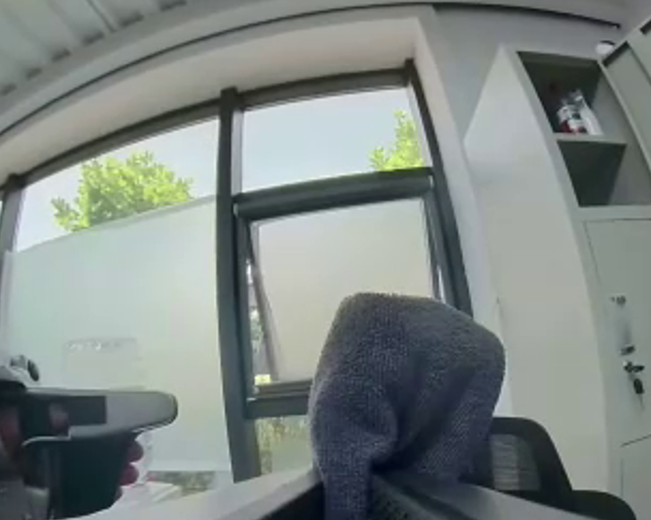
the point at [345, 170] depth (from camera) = 5.2 ft
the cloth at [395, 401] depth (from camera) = 0.3 ft
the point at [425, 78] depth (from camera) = 4.7 ft
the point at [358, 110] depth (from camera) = 5.6 ft
